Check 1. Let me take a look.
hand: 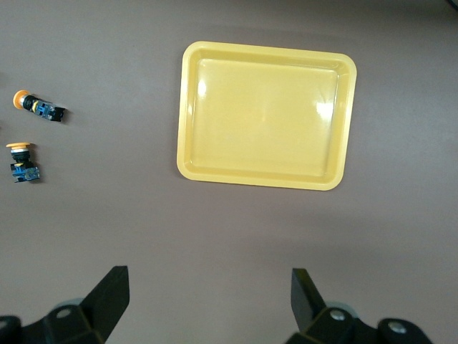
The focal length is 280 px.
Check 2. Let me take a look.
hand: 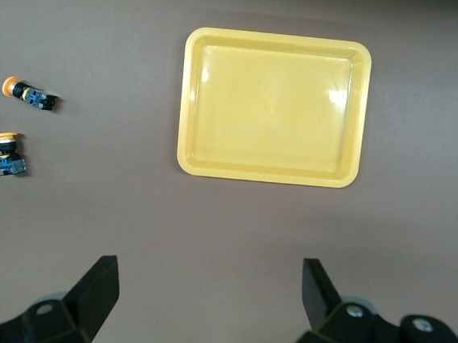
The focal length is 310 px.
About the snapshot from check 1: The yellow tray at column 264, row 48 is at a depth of 0.524 metres.
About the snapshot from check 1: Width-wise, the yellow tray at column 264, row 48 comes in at 0.337 metres.
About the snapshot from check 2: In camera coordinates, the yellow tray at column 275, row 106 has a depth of 0.589 metres.
